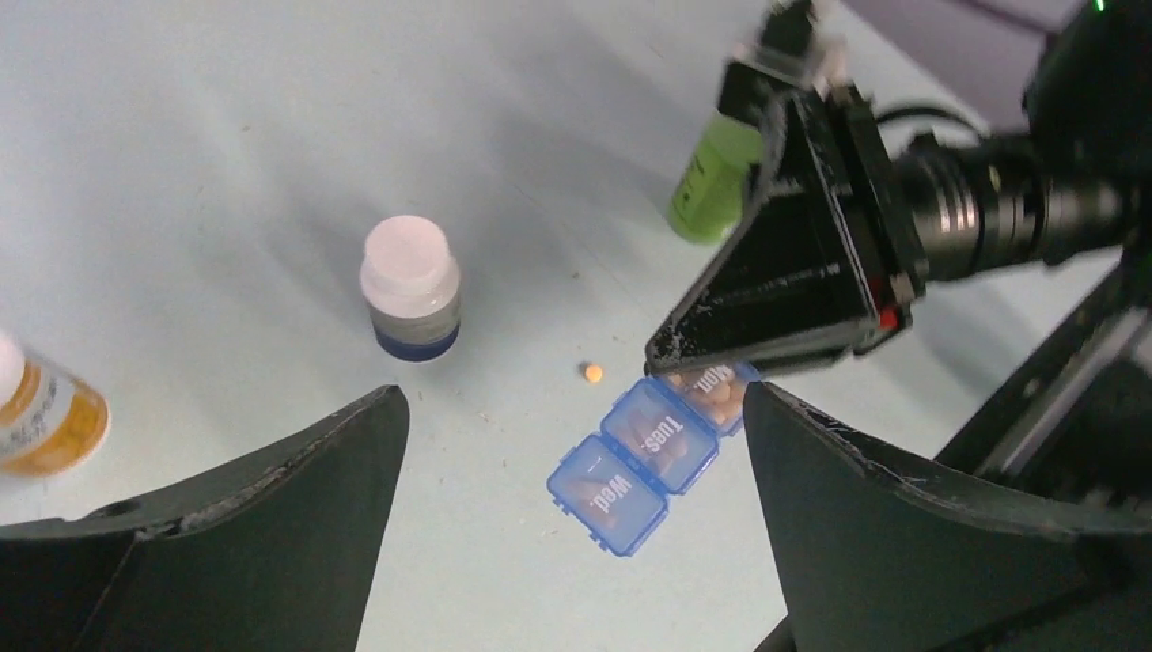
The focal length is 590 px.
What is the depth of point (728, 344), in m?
0.215
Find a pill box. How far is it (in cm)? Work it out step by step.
Location: (602, 492)
Edges: (565, 457), (647, 534)
Span in pixels = √((647 − 565)² + (534 − 457)²) = 112 px
Physical span ≈ 3.9 cm
Distance = focal length × physical span / span in pixels = 590 × 3.9 / 112 = 20.5 cm
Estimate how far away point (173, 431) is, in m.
0.305
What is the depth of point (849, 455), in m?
0.097
